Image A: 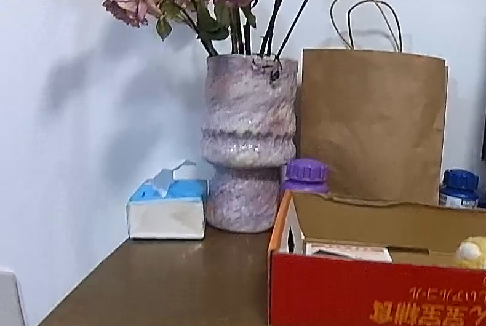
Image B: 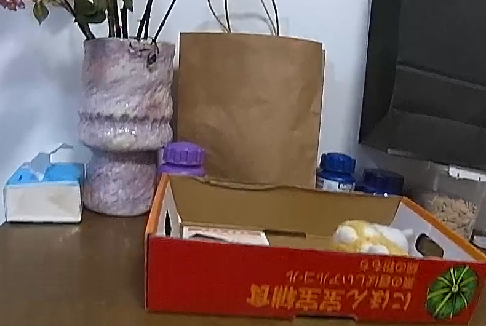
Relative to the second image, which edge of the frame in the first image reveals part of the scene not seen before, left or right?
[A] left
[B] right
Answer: A
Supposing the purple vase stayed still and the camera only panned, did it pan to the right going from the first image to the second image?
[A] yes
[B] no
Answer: A
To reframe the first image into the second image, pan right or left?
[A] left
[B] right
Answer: B
